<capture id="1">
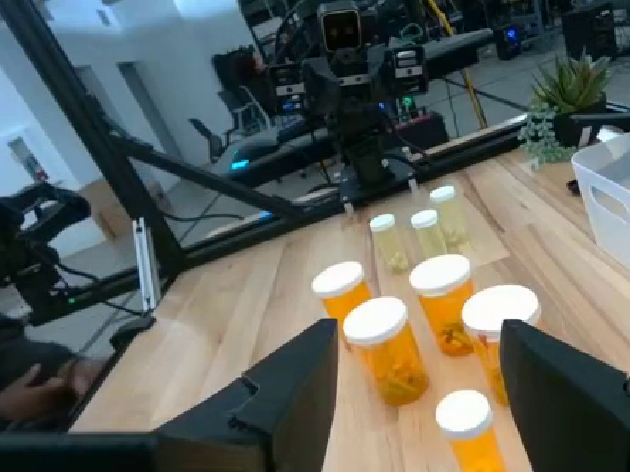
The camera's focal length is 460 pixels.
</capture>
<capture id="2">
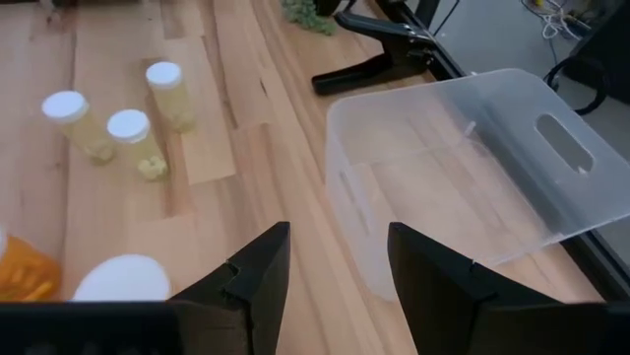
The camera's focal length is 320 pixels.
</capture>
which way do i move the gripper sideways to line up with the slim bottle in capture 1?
right
